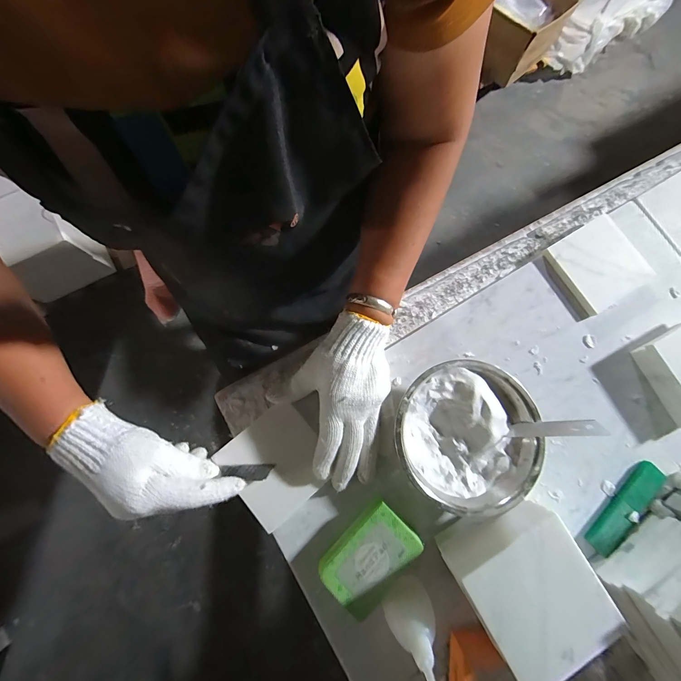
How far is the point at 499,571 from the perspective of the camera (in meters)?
0.258

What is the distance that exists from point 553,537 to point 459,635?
149 mm

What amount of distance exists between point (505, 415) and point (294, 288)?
0.295 m

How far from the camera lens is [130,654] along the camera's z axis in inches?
39.40

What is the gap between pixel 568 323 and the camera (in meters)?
0.387

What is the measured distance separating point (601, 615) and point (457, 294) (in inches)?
12.74

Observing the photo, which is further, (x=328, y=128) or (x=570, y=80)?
(x=570, y=80)

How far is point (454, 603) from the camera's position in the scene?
1.062ft

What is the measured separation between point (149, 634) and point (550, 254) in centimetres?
152.4

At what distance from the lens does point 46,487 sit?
117.2 cm

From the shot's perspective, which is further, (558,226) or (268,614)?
(268,614)

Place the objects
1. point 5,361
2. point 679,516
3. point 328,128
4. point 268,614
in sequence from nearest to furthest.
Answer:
point 328,128
point 5,361
point 679,516
point 268,614

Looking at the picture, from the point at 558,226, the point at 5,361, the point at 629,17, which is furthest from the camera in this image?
the point at 629,17

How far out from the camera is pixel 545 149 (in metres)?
1.350

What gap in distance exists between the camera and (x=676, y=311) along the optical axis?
0.392 m

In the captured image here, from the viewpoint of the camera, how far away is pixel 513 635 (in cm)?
24.6

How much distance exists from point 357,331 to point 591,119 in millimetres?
1733

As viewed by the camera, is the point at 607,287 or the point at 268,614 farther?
the point at 268,614

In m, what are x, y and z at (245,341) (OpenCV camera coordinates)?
(-0.146, 0.002, 0.472)

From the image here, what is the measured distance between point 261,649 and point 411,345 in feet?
3.949

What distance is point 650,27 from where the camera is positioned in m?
1.349

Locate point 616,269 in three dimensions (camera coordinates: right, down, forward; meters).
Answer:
(0.351, -0.090, 0.392)

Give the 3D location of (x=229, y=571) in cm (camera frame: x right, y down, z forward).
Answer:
(-37.5, 77.8, 104.0)
